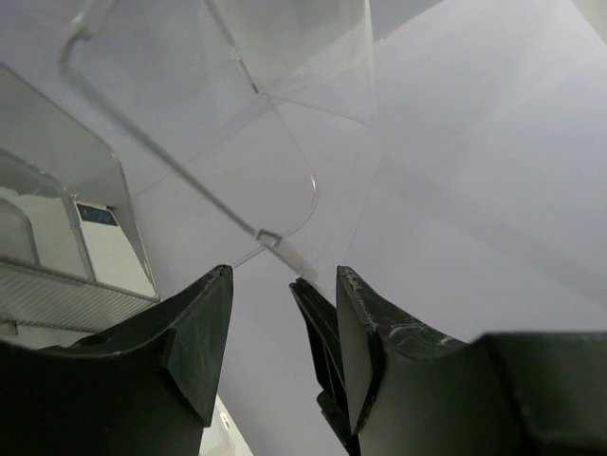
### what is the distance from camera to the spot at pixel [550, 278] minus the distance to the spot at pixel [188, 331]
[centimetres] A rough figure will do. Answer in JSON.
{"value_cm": 57}

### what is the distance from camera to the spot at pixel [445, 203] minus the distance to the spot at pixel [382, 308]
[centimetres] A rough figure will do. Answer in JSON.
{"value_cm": 59}

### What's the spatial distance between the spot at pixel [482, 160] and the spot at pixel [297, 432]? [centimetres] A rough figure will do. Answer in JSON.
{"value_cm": 62}

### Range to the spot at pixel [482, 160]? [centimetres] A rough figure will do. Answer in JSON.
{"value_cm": 69}

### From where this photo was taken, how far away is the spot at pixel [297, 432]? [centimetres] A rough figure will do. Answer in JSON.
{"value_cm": 70}

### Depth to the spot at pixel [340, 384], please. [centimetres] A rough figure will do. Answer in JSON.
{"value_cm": 22}

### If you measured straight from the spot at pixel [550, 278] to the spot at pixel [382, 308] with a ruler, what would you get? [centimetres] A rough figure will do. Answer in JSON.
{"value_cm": 71}

